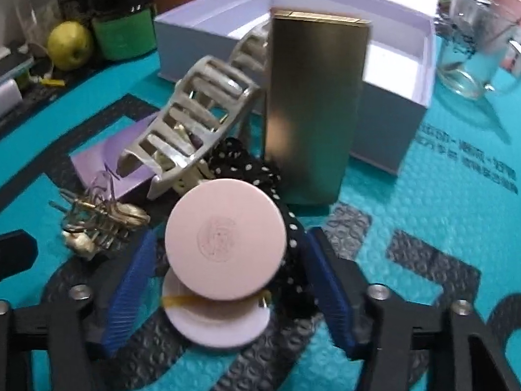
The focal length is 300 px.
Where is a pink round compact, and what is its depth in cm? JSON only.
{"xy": [226, 229], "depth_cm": 11.6}
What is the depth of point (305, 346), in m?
0.12
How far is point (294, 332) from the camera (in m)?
0.12
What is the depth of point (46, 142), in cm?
21.3
